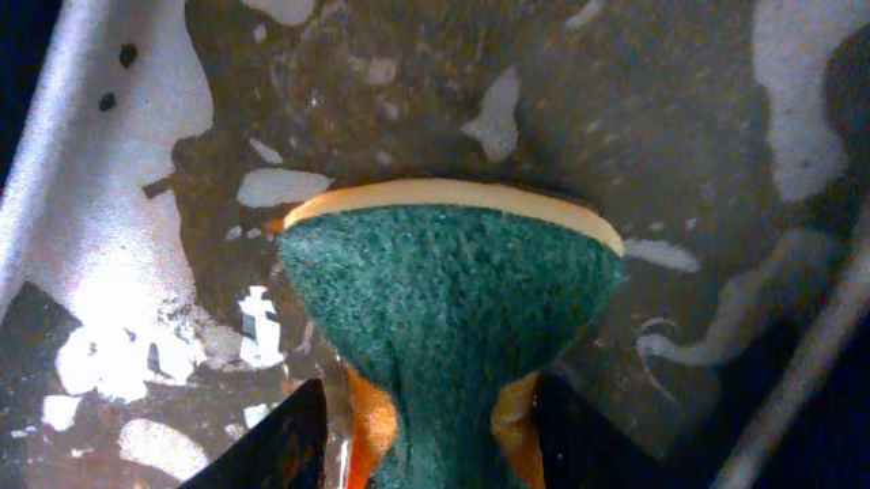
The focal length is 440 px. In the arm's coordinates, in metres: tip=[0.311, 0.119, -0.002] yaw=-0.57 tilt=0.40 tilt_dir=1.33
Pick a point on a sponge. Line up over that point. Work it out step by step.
Sponge: at (454, 273)
Going straight down, the gripper lands at: (434, 401)
Gap right in the picture ≈ 0.005 m
Gap up in the picture ≈ 0.031 m
Picture right, in the arm's axes = (cos(yaw), sin(yaw)) = (cos(-0.57), sin(-0.57)) = (0.842, -0.540)
Picture up, in the arm's axes = (-sin(yaw), cos(yaw)) = (0.540, 0.842)
Move = gap right · picture right + gap up · picture up = 0.005 · (0.842, -0.540) + 0.031 · (0.540, 0.842) = (0.021, 0.023) m
Target = tip + move = (0.311, 0.119) + (0.021, 0.023) = (0.332, 0.142) m
Length of the move = √(0.021² + 0.023²) = 0.031 m
Lined up before moving (within 0.02 m)? 0.031 ≥ 0.02, so no
